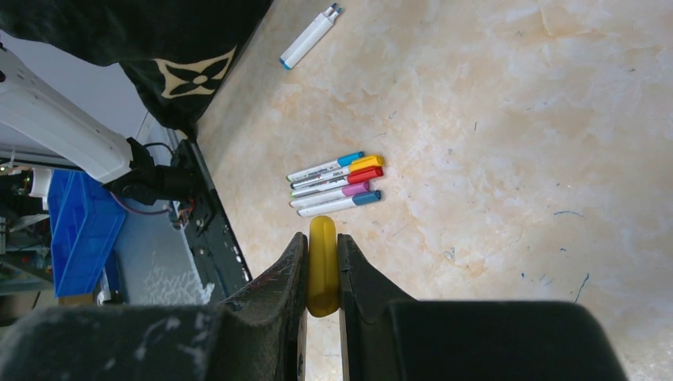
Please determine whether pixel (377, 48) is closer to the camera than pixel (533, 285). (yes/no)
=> No
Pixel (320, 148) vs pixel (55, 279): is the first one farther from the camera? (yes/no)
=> No
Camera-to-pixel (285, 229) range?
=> 46.6 centimetres
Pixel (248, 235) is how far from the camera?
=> 52.0 centimetres
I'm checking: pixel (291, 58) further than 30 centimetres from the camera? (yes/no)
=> Yes
